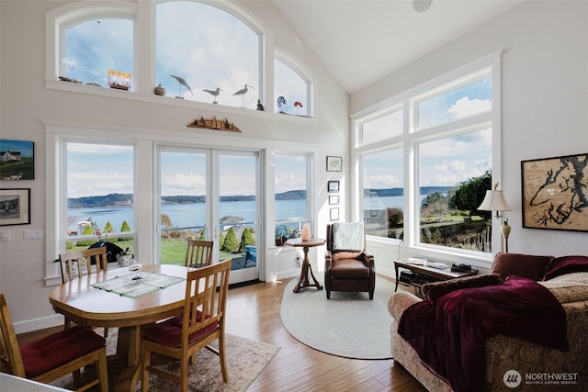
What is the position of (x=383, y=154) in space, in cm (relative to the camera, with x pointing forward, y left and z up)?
(517, -169, 78)

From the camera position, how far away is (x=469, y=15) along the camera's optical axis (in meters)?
3.50

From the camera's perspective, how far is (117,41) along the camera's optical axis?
12.1 ft

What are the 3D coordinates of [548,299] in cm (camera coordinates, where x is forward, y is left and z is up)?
(157, -145, -59)

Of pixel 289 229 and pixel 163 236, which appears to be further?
pixel 289 229

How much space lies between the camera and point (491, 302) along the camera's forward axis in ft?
5.14

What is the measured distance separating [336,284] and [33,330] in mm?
3630

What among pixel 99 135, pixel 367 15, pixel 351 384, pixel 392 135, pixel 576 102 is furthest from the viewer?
pixel 392 135

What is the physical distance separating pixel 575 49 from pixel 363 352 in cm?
363

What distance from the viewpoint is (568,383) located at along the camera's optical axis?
170 centimetres

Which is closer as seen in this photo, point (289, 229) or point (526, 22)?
point (526, 22)

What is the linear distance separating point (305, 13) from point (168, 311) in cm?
481

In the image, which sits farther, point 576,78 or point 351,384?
point 576,78

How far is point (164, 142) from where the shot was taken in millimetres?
3918

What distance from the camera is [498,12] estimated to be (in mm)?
3326

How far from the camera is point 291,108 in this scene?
5113 millimetres

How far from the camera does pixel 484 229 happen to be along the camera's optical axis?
3.63 m

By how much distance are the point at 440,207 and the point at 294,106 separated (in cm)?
305

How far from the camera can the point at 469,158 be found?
3.79m

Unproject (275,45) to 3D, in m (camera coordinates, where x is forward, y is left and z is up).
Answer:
(4.83, 0.33, 2.65)

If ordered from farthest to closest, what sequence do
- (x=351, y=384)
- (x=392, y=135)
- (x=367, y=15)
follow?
(x=392, y=135), (x=367, y=15), (x=351, y=384)

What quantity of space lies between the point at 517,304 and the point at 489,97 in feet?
9.88

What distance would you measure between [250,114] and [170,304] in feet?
11.0
